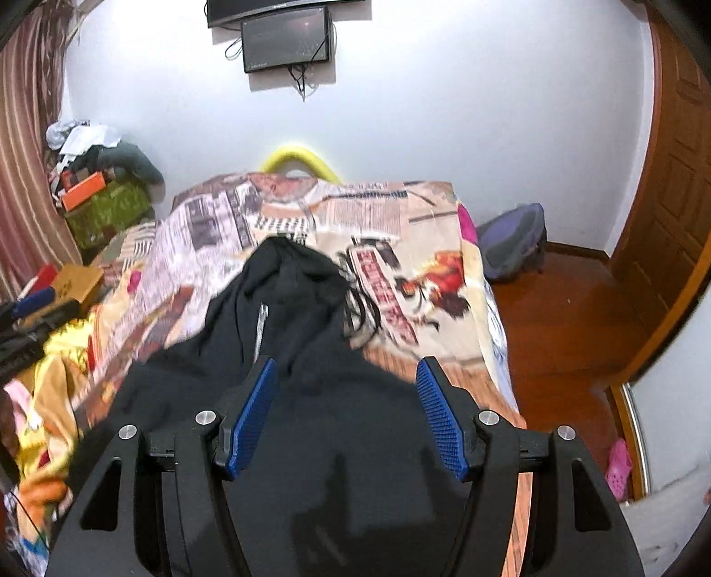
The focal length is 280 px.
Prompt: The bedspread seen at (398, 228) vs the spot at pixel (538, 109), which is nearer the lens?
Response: bedspread seen at (398, 228)

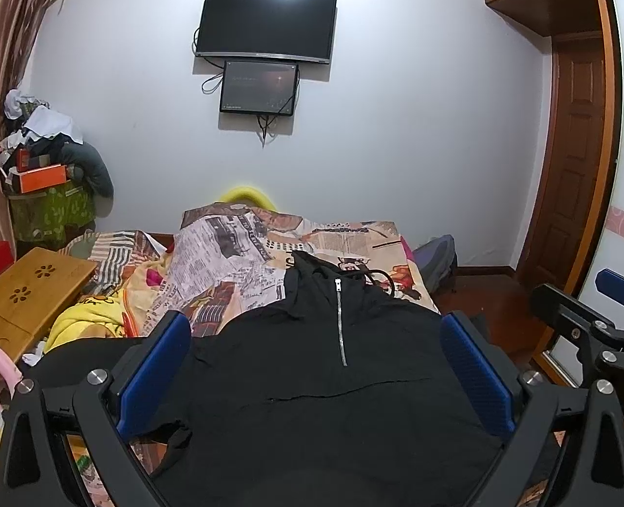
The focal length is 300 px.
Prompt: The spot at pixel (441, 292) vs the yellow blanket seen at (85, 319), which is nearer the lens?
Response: yellow blanket seen at (85, 319)

